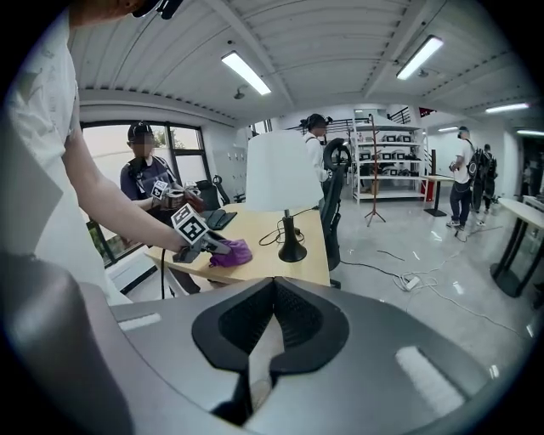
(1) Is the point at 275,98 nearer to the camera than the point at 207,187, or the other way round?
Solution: The point at 207,187
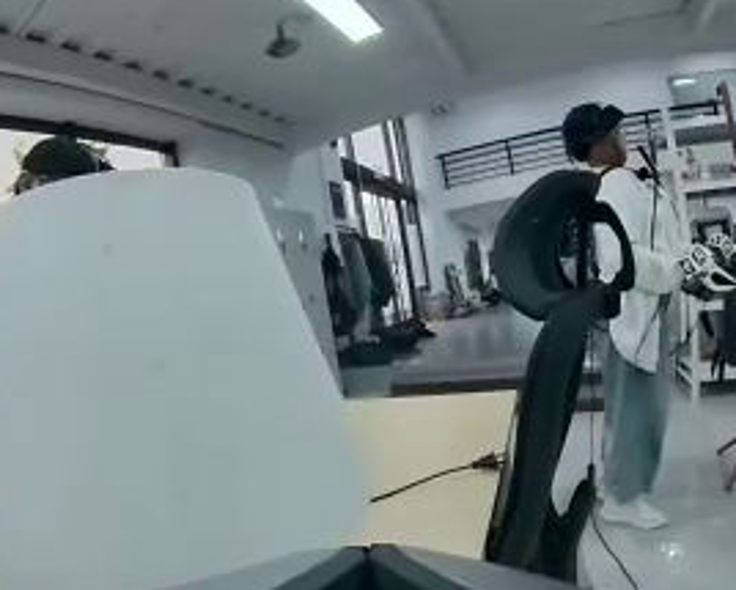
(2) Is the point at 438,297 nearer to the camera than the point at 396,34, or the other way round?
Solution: The point at 396,34
